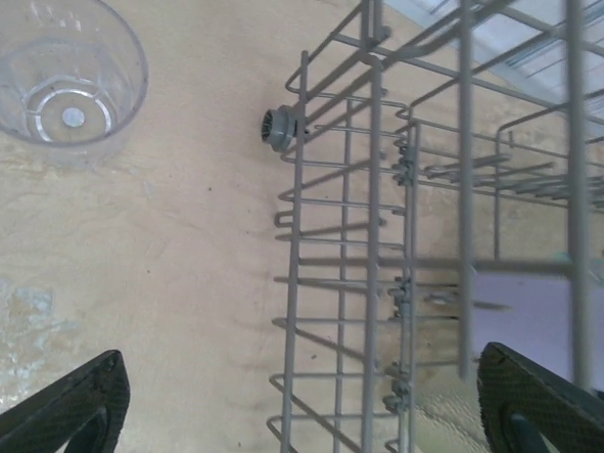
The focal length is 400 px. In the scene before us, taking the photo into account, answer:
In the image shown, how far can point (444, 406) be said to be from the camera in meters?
0.305

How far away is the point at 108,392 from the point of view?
8.6 centimetres

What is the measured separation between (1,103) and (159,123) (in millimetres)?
99

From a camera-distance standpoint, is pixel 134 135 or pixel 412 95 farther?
pixel 412 95

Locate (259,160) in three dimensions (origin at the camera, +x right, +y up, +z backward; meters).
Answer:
(-0.035, 0.054, -0.326)

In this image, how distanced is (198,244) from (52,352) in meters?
0.117

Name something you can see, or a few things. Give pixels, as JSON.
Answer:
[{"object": "clear cup", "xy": [60, 69]}]

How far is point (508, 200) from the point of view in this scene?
1.460 feet

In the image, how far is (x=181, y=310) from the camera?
11.41 inches

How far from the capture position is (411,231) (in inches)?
14.84

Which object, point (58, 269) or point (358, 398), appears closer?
point (58, 269)

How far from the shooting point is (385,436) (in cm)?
35.0

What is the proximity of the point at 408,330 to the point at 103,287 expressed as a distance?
260 mm

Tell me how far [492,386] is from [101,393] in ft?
0.282

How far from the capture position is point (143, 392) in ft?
0.899

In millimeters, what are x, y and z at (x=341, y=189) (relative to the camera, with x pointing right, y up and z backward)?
(35, 33, -356)

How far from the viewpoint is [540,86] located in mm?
505

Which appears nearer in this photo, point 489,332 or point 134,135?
point 134,135
